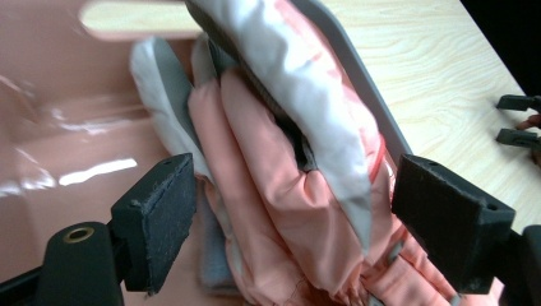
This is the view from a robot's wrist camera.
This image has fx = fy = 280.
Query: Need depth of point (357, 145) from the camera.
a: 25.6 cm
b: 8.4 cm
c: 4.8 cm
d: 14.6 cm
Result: b
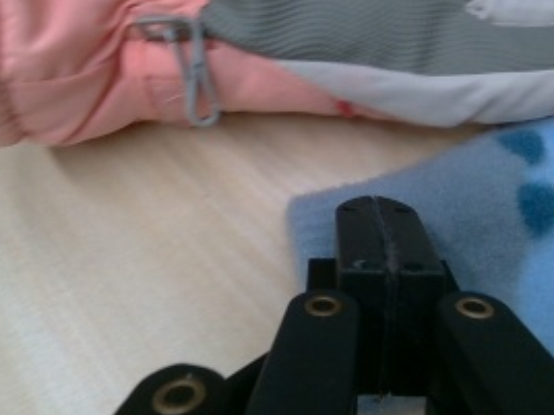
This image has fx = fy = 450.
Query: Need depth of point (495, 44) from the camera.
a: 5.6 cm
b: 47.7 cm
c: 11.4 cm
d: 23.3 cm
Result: c
